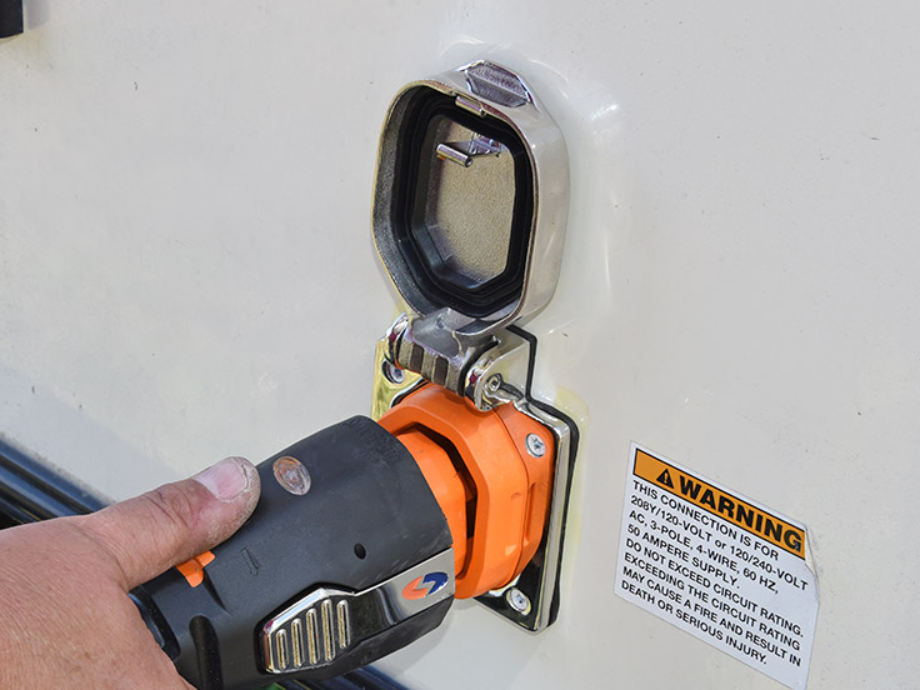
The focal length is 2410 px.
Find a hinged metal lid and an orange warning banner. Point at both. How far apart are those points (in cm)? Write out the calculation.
Hinged metal lid: at (469, 220), depth ≈ 76.6 cm
Orange warning banner: at (719, 503), depth ≈ 73.3 cm
Offset in the image plane ≈ 11.6 cm
Depth offset = 76.6 - 73.3 = 3.3 cm
Distance = √(offset in the image plane² + depth offset²) = √(11.6² + 3.3²) = 12.1 cm
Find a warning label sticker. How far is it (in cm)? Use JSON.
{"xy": [718, 566], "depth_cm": 74.2}
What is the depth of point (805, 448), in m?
0.703
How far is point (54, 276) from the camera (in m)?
0.942
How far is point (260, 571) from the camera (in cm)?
75.1
